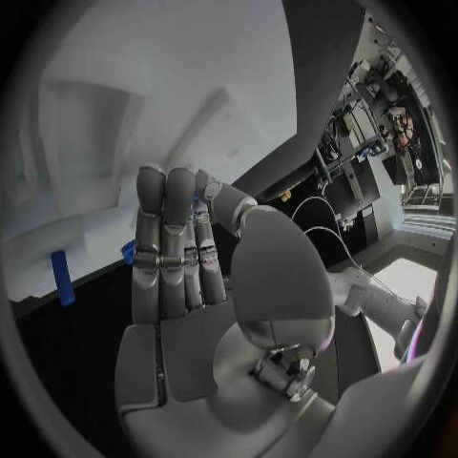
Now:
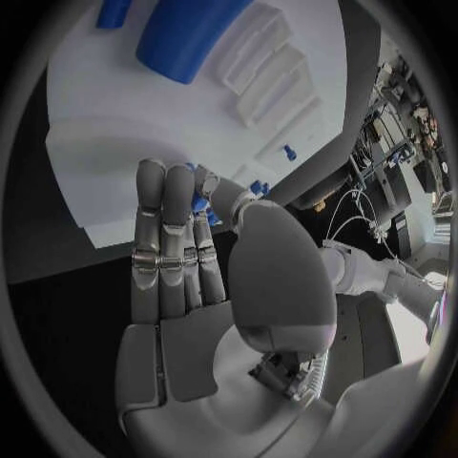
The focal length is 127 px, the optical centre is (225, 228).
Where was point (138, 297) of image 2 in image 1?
on the gripper
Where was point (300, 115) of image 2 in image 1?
[189, 131]
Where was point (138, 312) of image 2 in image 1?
on the gripper
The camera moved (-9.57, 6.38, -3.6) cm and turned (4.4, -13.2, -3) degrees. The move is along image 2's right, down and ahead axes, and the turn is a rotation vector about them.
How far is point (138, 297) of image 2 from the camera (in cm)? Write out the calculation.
Same point in image 1: it moves with the camera, so can't triangulate
Depth by eye ≈ 6.6 cm
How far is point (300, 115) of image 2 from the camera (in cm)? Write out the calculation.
Same point in image 1: (189, 131)
Lens distortion: too large to triangulate
Depth by eye ≈ 11.8 cm
